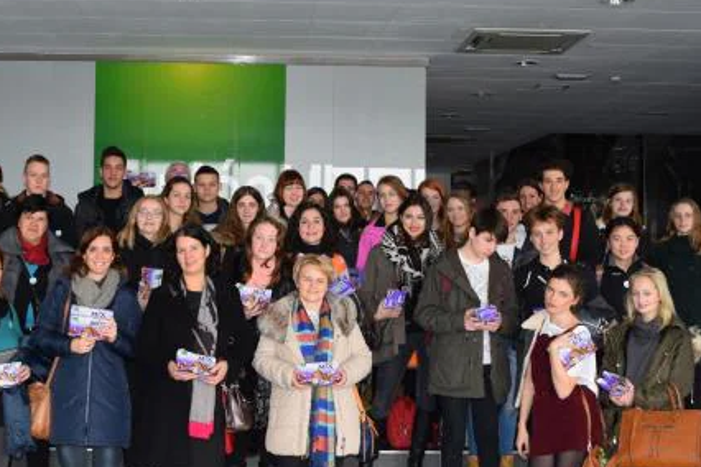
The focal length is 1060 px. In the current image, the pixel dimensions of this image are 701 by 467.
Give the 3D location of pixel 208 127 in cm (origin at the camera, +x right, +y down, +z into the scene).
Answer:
(-146, -109, 1080)

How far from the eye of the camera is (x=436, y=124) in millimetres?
16385

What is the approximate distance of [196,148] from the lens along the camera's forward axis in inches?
427

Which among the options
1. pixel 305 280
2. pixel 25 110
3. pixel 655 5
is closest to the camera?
pixel 305 280

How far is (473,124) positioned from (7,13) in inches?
357

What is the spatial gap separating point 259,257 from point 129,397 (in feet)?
3.16

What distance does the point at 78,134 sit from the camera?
1064 centimetres

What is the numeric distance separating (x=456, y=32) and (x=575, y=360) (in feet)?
16.5

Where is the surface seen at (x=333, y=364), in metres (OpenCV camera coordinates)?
(-0.09, 0.63, 5.14)

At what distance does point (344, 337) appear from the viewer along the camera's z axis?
5.23 metres

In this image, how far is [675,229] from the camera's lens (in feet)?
24.6

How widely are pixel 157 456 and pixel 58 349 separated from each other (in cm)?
71

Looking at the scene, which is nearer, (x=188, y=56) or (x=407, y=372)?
(x=407, y=372)

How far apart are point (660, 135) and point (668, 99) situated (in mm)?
4592

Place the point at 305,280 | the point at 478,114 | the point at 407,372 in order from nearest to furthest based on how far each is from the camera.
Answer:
the point at 305,280
the point at 407,372
the point at 478,114

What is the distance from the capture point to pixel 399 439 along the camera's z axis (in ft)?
22.8

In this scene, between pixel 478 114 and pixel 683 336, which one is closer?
pixel 683 336

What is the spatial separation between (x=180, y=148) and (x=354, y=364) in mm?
6120

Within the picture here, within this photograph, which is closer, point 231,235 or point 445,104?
point 231,235

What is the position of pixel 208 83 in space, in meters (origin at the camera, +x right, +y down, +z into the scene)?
(-1.45, -1.54, 10.75)

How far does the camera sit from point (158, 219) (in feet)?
18.5

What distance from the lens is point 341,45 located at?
1014 cm

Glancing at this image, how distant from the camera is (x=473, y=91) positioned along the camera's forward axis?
42.8 ft
